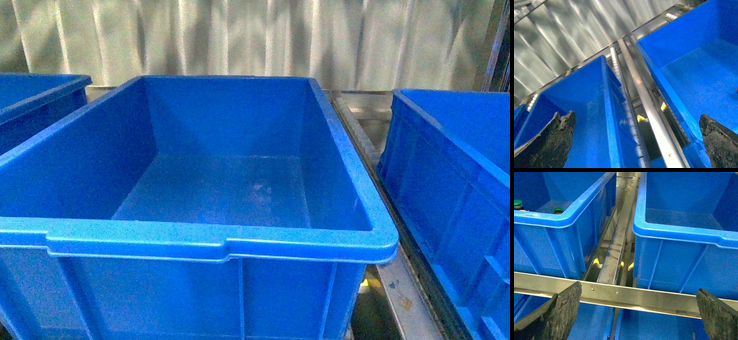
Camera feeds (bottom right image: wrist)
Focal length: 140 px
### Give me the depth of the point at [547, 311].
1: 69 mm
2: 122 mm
1

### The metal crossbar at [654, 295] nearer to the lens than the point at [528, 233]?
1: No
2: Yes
1

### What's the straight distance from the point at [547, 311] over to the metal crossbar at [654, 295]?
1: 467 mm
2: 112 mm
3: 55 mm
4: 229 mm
4

